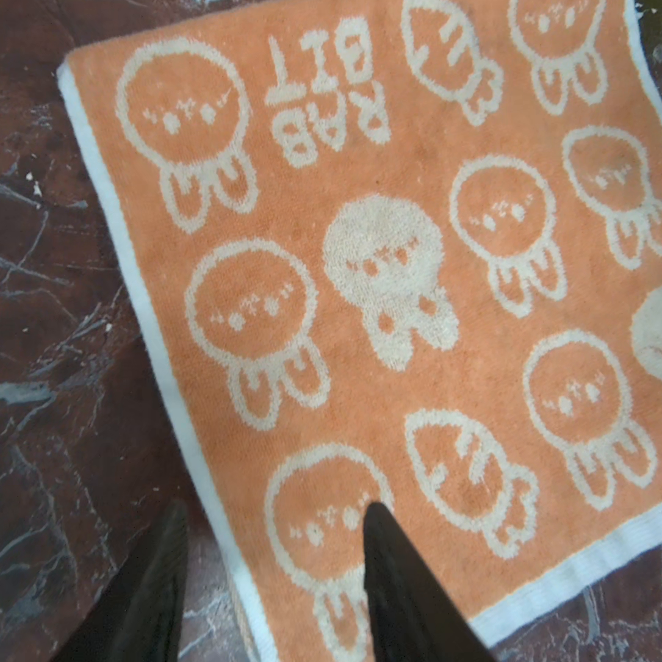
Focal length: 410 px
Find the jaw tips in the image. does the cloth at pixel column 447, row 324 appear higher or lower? Higher.
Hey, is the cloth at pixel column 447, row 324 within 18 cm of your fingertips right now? Yes.
